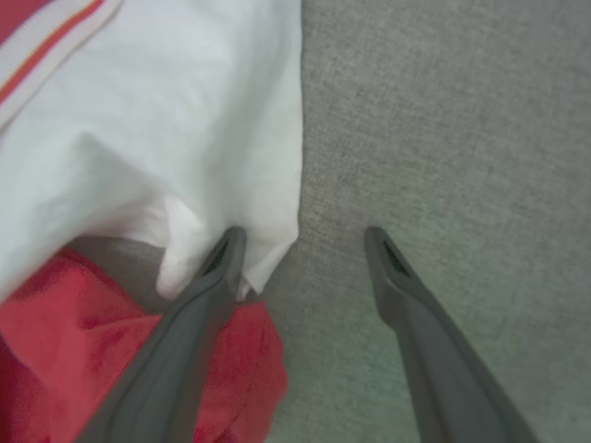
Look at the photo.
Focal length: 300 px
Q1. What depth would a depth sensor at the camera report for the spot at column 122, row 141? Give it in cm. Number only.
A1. 7.8

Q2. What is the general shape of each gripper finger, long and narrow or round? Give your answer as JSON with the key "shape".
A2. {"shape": "long and narrow"}

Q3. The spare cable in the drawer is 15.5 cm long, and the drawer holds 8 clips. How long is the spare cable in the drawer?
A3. The spare cable is 15.5 cm long.

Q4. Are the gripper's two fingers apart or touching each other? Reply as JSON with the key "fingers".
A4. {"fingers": "apart"}

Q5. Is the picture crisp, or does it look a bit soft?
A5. A bit soft and blurry

